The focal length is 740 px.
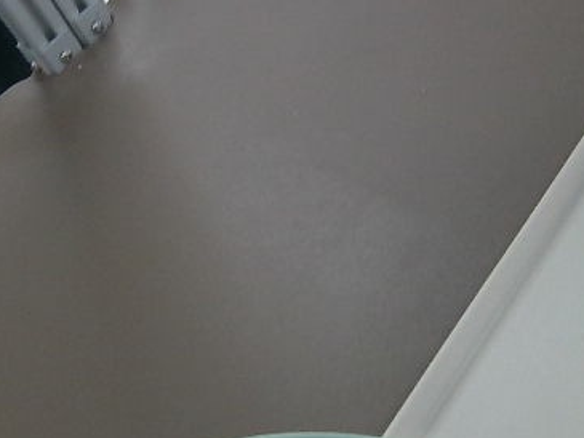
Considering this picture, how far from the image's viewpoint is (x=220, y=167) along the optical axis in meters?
0.433

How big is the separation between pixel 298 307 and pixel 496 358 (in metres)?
0.098

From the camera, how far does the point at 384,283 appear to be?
0.354 m

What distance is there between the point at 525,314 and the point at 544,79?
0.132 meters

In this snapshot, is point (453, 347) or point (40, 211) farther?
point (40, 211)

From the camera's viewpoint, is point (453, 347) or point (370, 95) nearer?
point (453, 347)

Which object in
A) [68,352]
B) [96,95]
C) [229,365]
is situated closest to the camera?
[229,365]

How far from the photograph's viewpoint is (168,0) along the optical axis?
21.24 inches

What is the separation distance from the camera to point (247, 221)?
40.5cm

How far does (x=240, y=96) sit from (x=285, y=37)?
1.96 inches

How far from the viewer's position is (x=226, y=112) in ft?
1.497

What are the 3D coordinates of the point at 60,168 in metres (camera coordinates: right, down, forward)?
(-0.152, -0.033, 0.484)

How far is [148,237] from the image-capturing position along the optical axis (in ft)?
1.394

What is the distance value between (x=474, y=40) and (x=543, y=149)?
8.6 cm

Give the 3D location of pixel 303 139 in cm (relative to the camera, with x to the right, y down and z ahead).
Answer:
(0.6, -4.5, 42.2)

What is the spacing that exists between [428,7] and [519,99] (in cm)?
9.4

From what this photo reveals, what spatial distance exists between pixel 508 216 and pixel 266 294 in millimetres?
123

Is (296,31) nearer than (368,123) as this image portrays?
No

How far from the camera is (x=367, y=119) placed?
41.3 centimetres

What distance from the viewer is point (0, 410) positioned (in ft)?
1.305

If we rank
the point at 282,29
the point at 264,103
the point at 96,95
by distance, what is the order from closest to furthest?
the point at 264,103 → the point at 282,29 → the point at 96,95

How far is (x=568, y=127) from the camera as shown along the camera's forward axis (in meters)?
0.363

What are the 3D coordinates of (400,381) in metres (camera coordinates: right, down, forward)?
(0.047, 0.071, 0.325)
